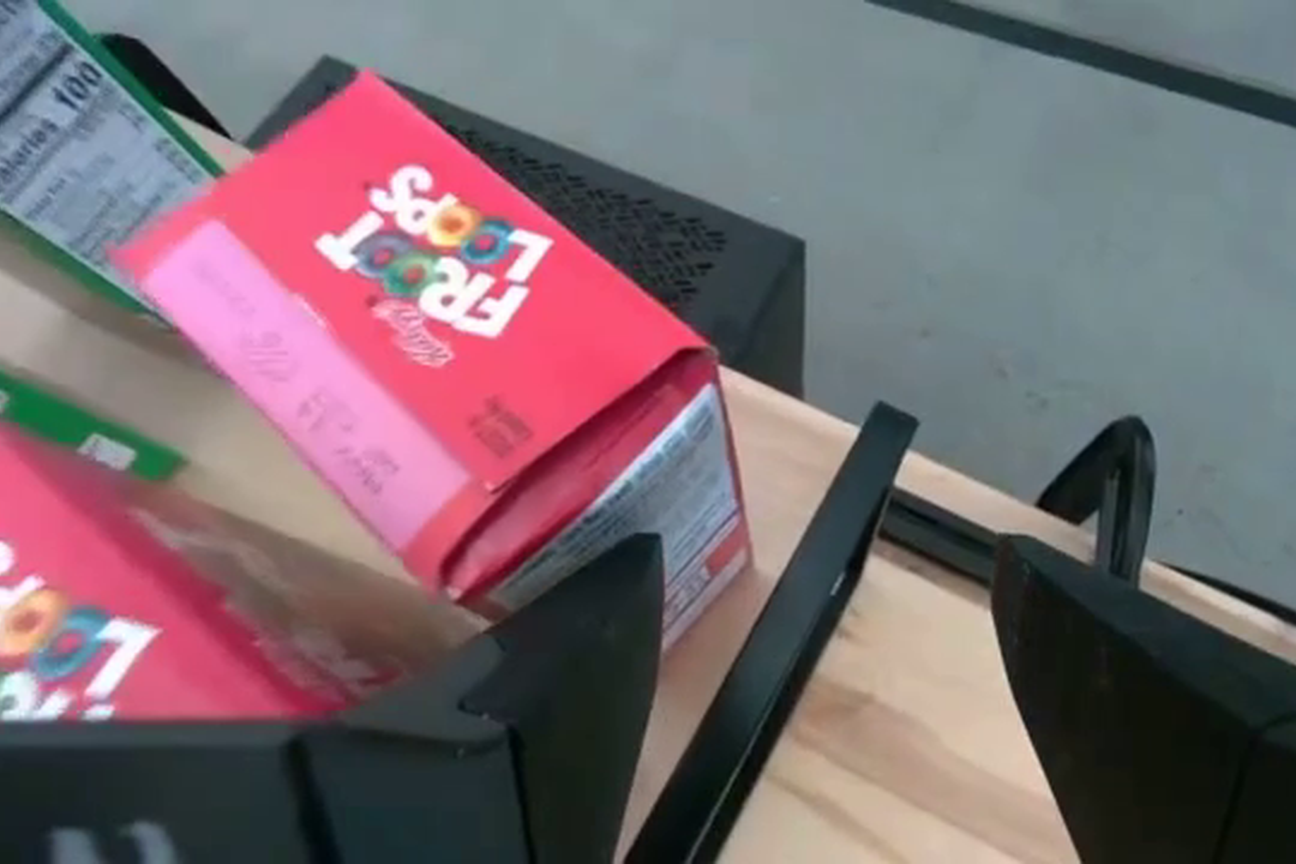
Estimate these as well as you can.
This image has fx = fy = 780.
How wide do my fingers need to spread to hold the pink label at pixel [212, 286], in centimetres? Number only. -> 1.1
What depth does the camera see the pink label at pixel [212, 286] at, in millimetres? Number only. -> 94
